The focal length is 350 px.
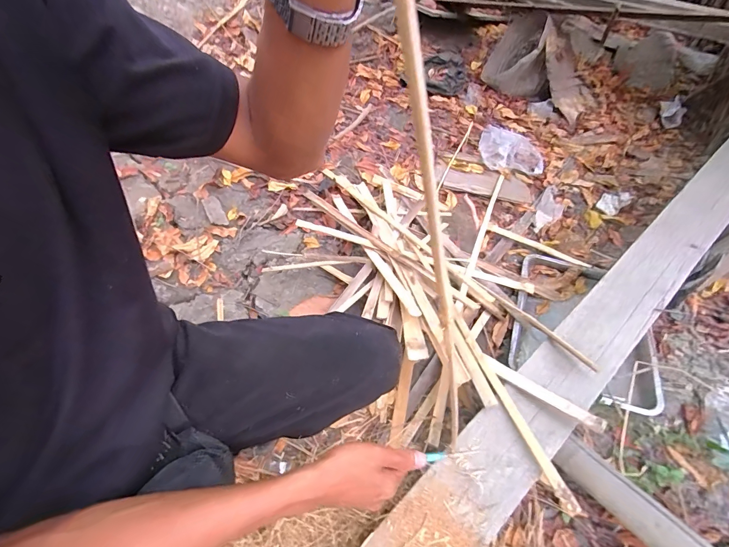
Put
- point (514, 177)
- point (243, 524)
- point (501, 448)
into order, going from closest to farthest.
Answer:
point (243, 524) < point (501, 448) < point (514, 177)

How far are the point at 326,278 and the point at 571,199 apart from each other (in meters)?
0.882

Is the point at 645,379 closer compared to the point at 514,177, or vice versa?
the point at 645,379

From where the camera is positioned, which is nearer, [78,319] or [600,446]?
[78,319]

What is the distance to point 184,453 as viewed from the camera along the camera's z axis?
1.396 feet

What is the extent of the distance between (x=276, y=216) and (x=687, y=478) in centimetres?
110.6

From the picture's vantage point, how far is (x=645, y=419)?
733 millimetres

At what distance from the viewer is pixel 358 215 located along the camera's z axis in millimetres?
1032

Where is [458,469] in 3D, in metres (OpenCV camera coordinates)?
(0.136, 0.283, 0.510)

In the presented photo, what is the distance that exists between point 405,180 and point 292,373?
2.893 feet

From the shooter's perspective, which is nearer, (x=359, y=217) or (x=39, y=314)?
(x=39, y=314)

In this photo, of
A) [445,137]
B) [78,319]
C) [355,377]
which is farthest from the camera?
[445,137]

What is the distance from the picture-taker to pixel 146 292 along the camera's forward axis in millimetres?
316

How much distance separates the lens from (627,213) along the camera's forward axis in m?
1.170

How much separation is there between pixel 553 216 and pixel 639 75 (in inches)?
46.22

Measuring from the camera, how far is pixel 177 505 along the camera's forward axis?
294mm

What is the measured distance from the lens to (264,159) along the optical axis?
302 mm

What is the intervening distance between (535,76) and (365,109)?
75.9cm

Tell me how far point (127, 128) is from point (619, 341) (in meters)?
0.754

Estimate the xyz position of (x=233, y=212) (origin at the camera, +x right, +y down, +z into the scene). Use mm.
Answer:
(-389, -181, 1045)

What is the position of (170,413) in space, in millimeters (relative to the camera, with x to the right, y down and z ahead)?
(-232, 168, 423)

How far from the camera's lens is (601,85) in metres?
1.630

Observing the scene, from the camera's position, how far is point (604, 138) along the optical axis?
142.2 centimetres
